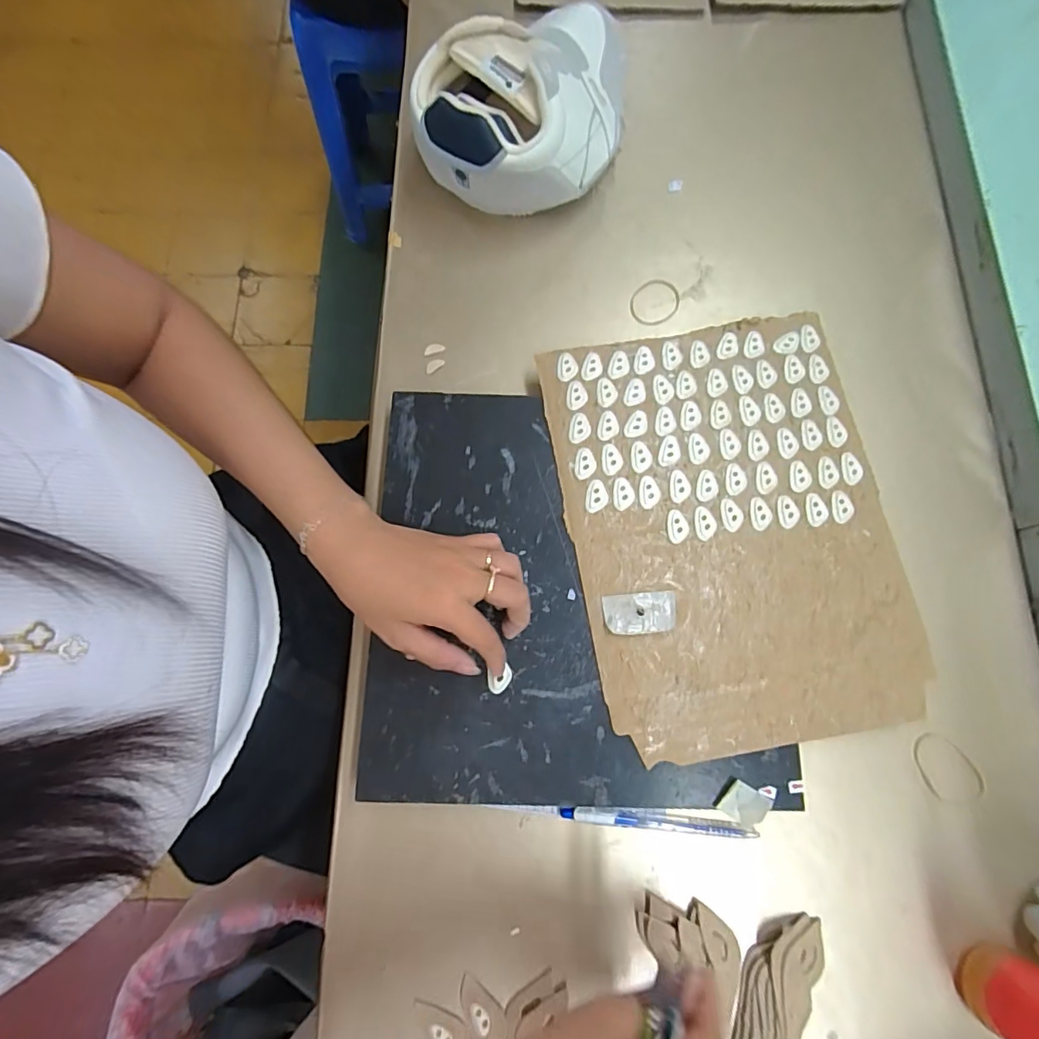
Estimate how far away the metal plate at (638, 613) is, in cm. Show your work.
Edges: (603, 617), (676, 610)
True size parallel to the image plane ~ 5.3 cm
Apparent size = sqrt((676 - 603)**2 + (617 - 610)**2) = 73 px
Focal length ~ 510 px
Depth = focal length * true size / apparent size = 510 * 5.3 / 73 = 37.0 cm
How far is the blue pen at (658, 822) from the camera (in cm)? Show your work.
Edges: (558, 812), (756, 831)
True size parallel to the image plane ~ 14.1 cm
Apparent size = sqrt((756 - 558)**2 + (831 - 812)**2) = 199 px
Depth = focal length * true size / apparent size = 510 * 14.1 / 199 = 36.1 cm
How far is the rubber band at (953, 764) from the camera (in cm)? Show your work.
Edges: (917, 737), (973, 802)
True size parallel to the image plane ~ 6.3 cm
Apparent size = sqrt((973 - 917)**2 + (802 - 737)**2) = 86 px
Depth = focal length * true size / apparent size = 510 * 6.3 / 86 = 37.4 cm
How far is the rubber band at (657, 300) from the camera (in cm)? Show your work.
Edges: (629, 302), (680, 302)
True size parallel to the image plane ~ 4.7 cm
Apparent size = 680 - 629 = 51 px
Depth = focal length * true size / apparent size = 510 * 4.7 / 51 = 47.0 cm
